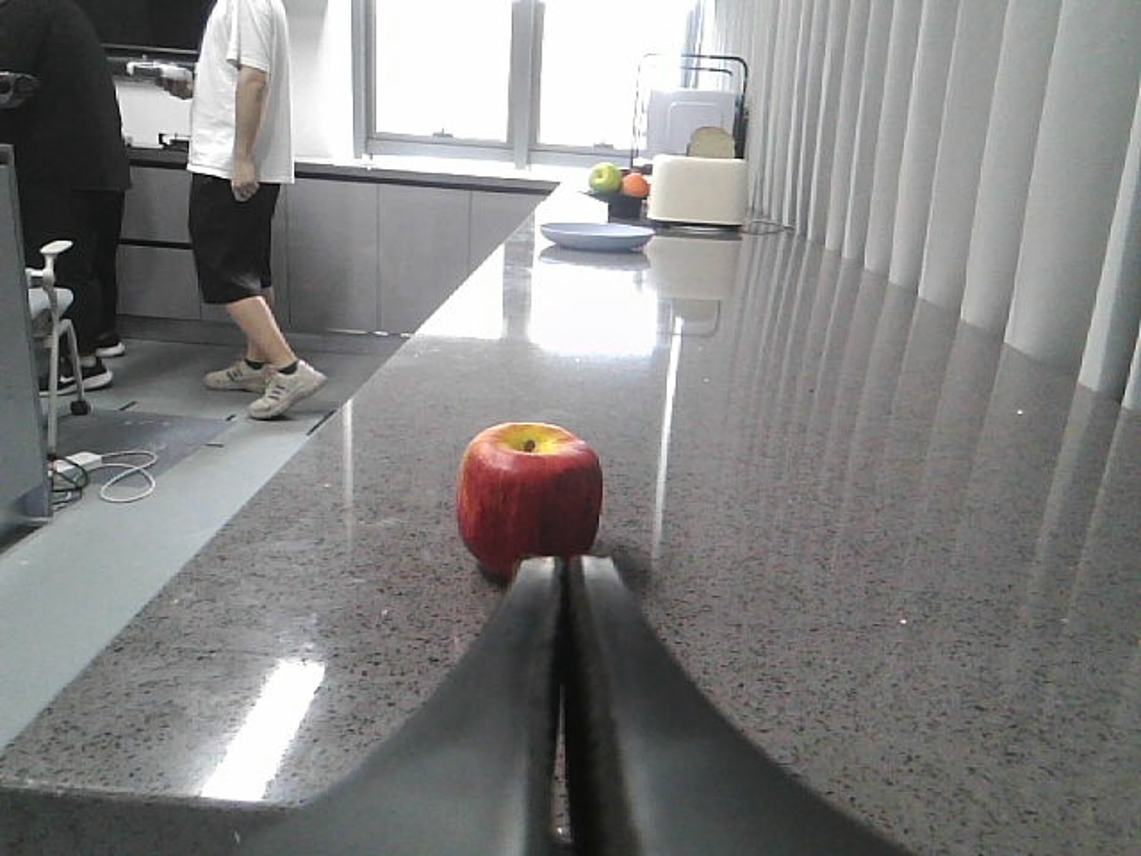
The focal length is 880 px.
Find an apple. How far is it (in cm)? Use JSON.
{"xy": [528, 485], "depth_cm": 38.8}
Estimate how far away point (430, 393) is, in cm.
68.9
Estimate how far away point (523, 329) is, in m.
0.92
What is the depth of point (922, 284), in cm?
127.2
